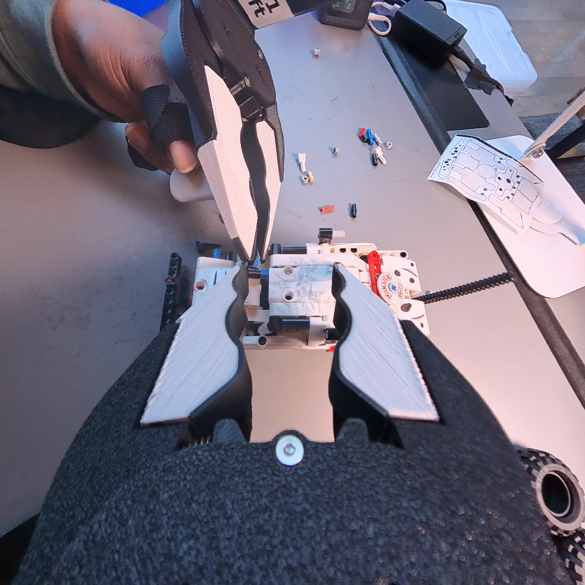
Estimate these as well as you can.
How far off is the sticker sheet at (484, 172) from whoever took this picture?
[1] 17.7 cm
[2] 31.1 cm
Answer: 2
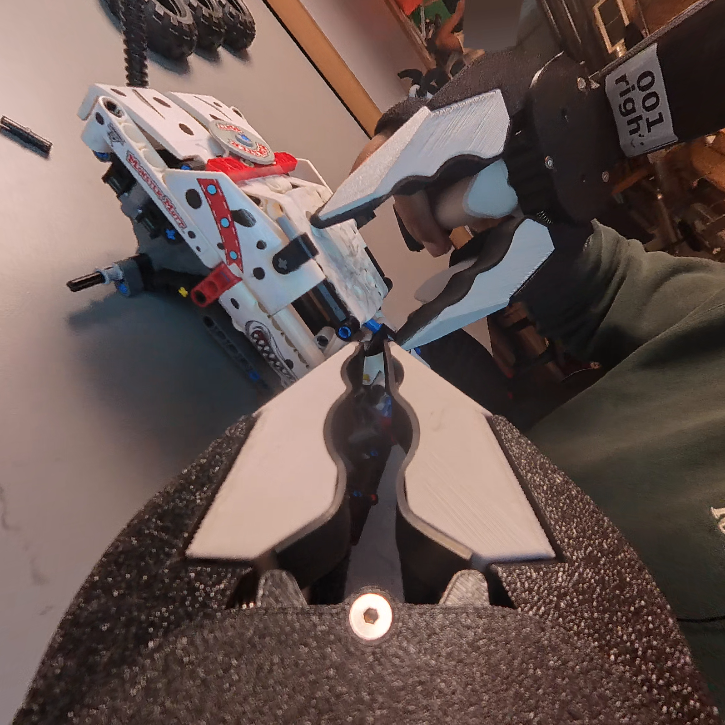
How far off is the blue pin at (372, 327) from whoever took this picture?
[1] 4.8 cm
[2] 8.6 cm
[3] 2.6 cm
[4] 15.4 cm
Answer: 4
